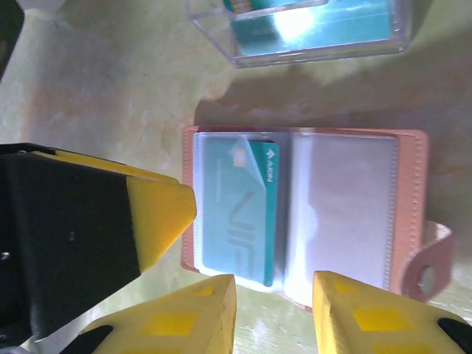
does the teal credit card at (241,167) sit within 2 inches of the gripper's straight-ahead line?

yes

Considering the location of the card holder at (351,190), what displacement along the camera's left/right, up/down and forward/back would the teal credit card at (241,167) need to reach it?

2.3 inches right / 0.4 inches down / 1.2 inches back

